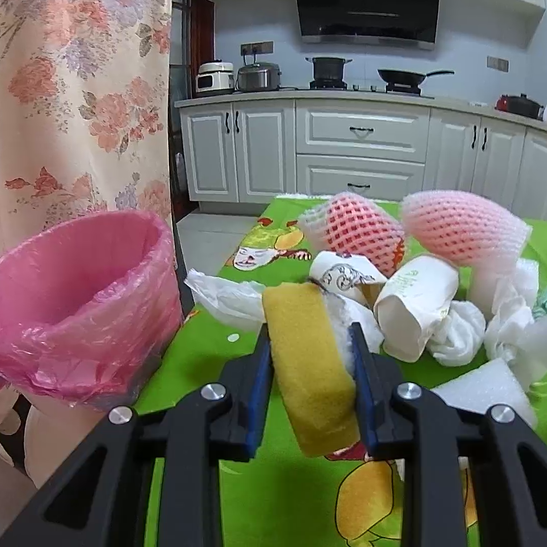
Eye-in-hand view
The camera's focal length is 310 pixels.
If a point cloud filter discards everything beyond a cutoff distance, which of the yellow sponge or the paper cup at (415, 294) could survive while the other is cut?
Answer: The yellow sponge
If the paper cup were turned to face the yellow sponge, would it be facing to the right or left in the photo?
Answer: Left
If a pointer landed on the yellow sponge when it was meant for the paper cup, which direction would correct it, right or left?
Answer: Right
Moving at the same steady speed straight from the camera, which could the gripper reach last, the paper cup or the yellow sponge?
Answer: The paper cup
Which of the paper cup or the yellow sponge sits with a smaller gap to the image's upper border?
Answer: The paper cup
